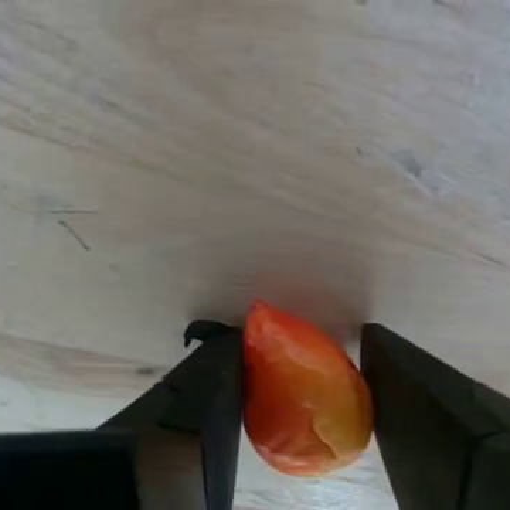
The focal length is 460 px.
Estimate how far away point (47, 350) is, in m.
0.102
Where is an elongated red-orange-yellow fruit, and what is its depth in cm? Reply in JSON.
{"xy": [308, 404], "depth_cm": 9.0}
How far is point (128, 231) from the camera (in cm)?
9.1
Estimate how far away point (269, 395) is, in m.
0.092
